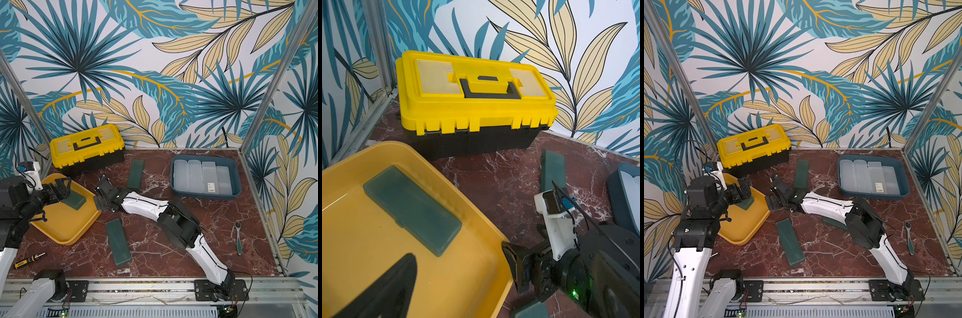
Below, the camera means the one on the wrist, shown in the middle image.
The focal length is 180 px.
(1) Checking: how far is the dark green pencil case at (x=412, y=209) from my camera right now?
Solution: It's roughly 36.8 cm from the lens.
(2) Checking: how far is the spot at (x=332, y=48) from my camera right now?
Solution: It's roughly 40.0 cm from the lens.
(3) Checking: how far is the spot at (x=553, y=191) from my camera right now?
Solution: It's roughly 25.3 cm from the lens.
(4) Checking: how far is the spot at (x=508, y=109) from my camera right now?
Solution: It's roughly 38.4 cm from the lens.
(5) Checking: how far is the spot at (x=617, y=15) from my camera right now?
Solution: It's roughly 38.6 cm from the lens.
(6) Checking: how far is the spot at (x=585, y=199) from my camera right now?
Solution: It's roughly 50.5 cm from the lens.
